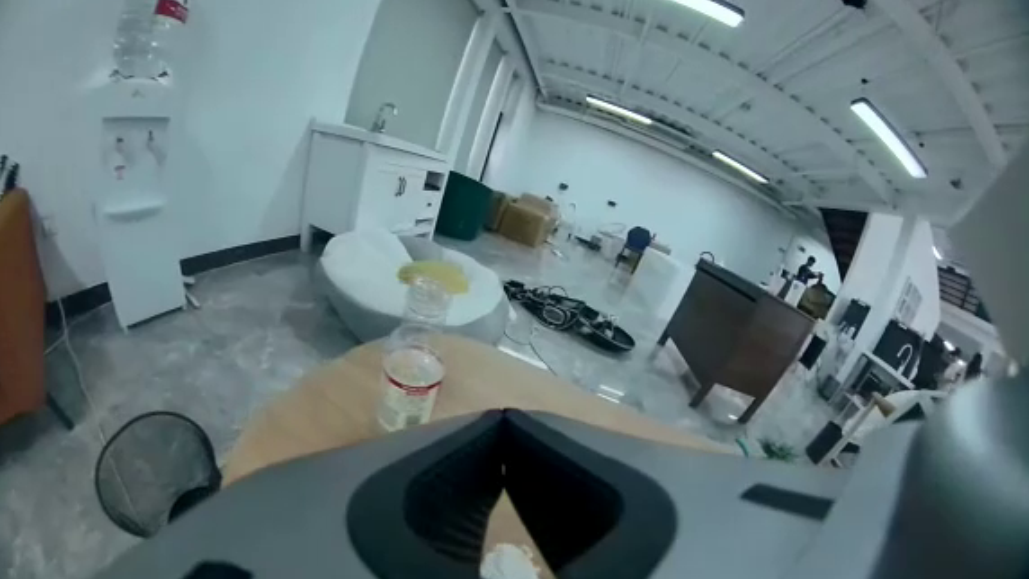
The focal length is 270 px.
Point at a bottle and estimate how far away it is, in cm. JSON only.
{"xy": [414, 367], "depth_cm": 23.5}
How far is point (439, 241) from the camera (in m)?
2.584
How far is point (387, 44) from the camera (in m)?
1.493
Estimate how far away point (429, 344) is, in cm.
23.6
